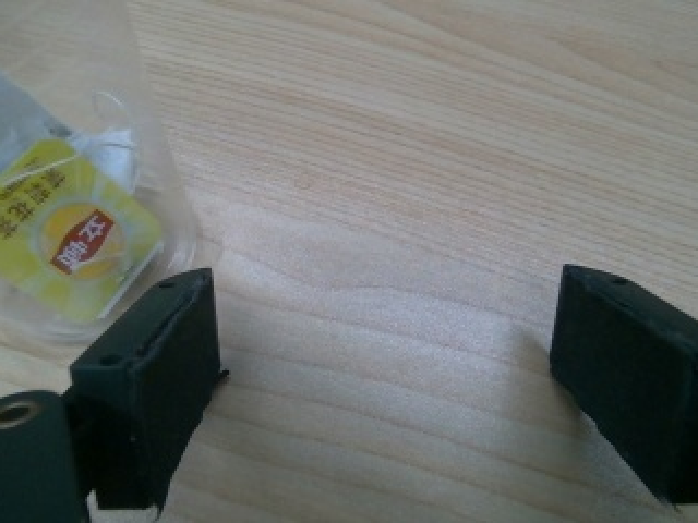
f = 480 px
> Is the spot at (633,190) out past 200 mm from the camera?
nope
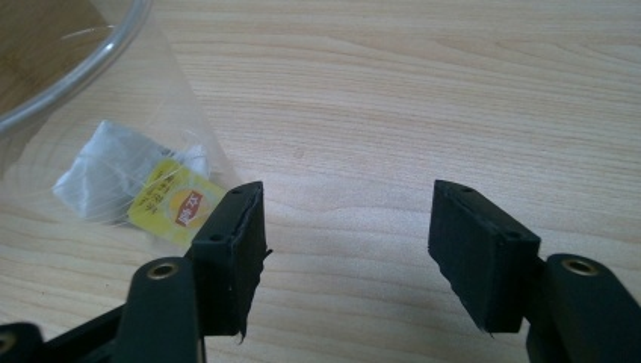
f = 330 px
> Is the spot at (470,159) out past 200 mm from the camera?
nope
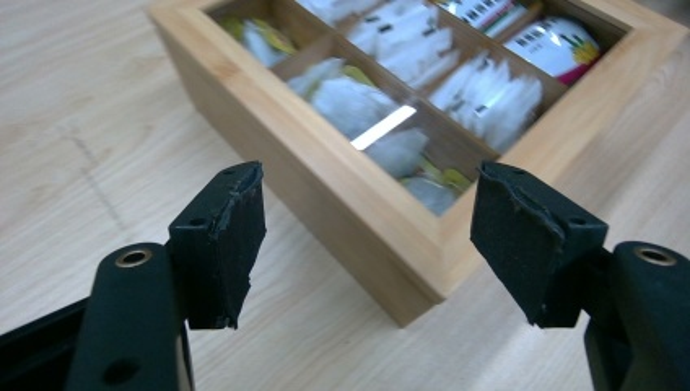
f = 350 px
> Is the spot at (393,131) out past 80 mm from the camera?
yep
